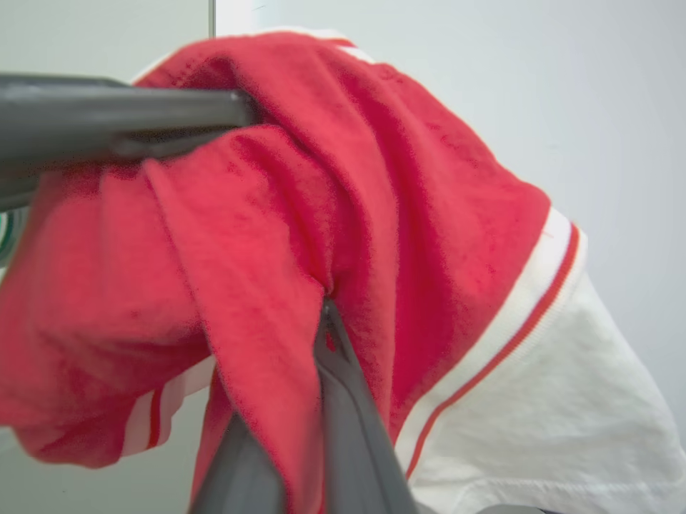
Point column 456, row 33 and point column 544, row 147: distance in inches? Just the number. -> 8.9
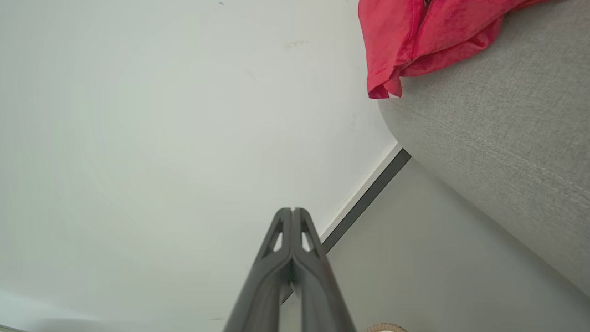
Point column 196, row 63 and point column 494, row 303: distance in inches? Just the number. -> 28.7
